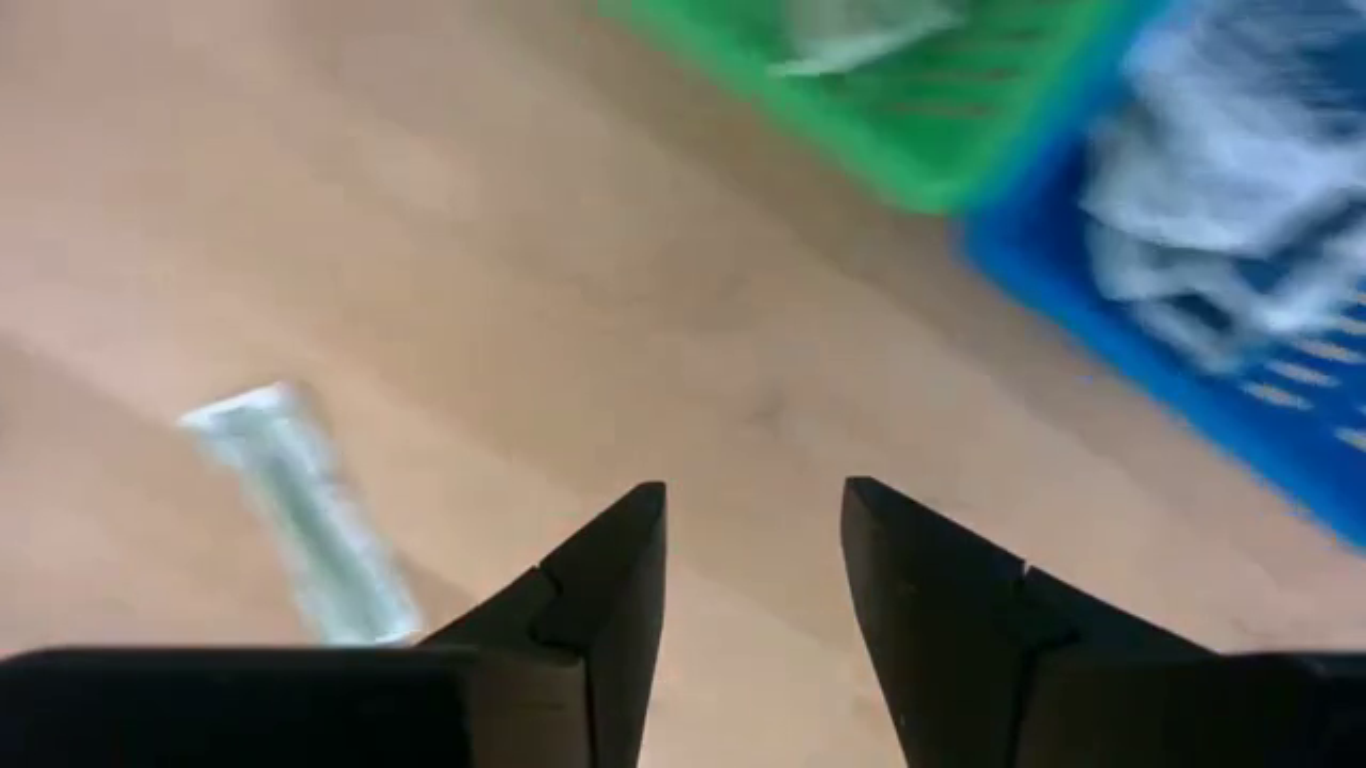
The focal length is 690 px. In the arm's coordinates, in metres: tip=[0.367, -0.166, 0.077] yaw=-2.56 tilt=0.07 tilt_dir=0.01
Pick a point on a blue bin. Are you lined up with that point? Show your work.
Blue bin: pixel (1292, 438)
Where the gripper would land: (743, 368)
Gap right in the picture ≈ 0.108 m
Gap up in the picture ≈ 0.000 m
Picture right, in the arm's axes = (cos(yaw), sin(yaw)) = (cos(-2.56), sin(-2.56)) = (-0.836, -0.549)
Picture up, in the arm's axes = (-sin(yaw), cos(yaw)) = (0.549, -0.836)
Move = gap right × picture right + gap up × picture up = 0.108 × (-0.836, -0.549) + 0.000 × (0.549, -0.836) = (-0.090, -0.059) m
Goal = tip + move = (0.367, -0.166) + (-0.090, -0.059) = (0.277, -0.225) m
Distance to move = √((-0.090)² + (-0.059)²) = 0.108 m
Lined up (within 0.02 m)? 0.108 ≥ 0.02, so no
